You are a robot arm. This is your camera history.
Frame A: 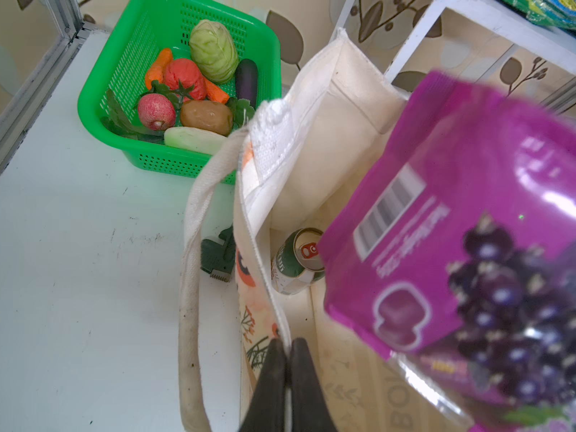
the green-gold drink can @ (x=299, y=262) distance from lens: 284 mm
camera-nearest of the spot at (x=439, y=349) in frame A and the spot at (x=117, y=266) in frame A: The spot at (x=439, y=349) in frame A
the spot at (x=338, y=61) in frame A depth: 163 mm
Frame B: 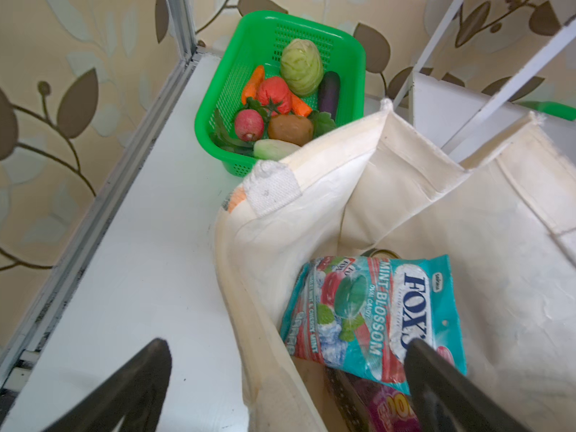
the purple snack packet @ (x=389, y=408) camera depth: 203 mm
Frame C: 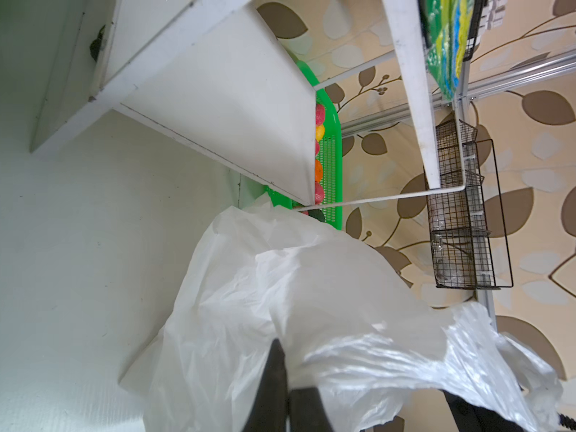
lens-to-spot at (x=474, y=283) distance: 591 mm
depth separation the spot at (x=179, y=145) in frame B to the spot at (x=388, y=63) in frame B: 96 mm
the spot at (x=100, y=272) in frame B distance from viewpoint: 355 mm
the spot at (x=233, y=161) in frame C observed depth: 242 mm
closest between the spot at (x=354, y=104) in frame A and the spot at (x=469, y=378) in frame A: The spot at (x=469, y=378) in frame A
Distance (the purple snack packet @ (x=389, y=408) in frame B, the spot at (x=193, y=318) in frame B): 265 mm
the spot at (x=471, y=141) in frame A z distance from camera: 88 mm
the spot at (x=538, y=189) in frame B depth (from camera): 191 mm
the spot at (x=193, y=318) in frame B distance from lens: 348 mm
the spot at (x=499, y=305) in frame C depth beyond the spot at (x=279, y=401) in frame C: 522 mm
